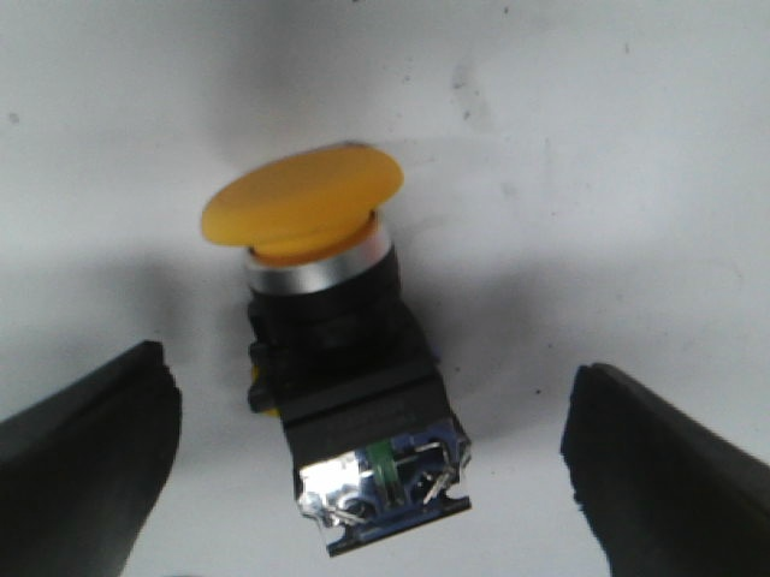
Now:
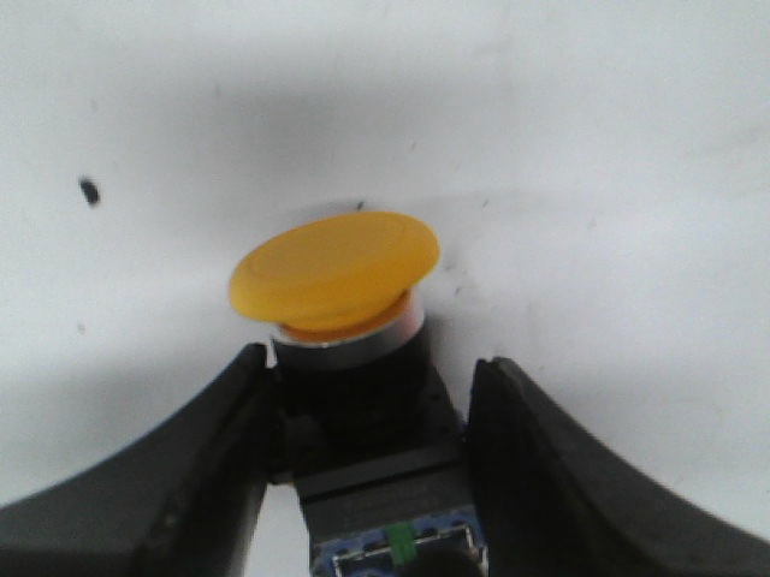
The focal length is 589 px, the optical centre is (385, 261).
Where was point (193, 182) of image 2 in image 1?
out of view
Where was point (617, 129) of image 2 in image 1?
out of view
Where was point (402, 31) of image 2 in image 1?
out of view
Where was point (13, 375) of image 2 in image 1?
out of view
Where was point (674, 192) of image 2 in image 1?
[723, 15]
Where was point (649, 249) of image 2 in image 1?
[687, 82]
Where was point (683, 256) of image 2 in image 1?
[724, 94]
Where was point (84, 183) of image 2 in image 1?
out of view
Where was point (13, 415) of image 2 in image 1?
out of view
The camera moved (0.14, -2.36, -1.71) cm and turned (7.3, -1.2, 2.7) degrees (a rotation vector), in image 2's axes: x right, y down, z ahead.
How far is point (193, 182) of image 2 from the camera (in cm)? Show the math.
Match in image 1: out of view, so can't triangulate
Estimated depth: about 13.4 cm
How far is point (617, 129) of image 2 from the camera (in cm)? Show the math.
Match in image 1: out of view, so can't triangulate
Estimated depth: about 15.0 cm
